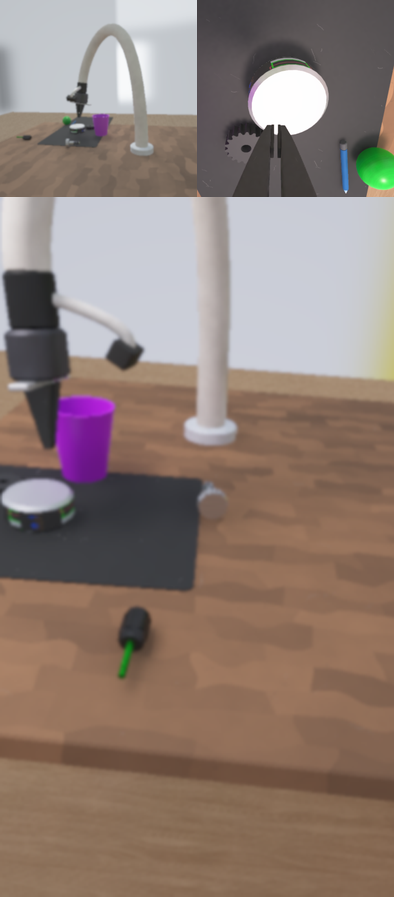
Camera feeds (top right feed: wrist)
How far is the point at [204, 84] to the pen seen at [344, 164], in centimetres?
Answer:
About 23.4 cm.
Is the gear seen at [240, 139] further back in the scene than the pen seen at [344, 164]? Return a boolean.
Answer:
False
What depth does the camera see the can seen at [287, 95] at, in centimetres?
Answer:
About 17.8 cm.
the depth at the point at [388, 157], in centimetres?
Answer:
About 25.7 cm.
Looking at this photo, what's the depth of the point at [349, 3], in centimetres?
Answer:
About 18.3 cm.
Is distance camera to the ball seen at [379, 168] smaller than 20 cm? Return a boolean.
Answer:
False
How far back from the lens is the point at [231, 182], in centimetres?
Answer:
About 27.4 cm.
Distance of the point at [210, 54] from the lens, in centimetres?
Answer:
About 17.6 cm.
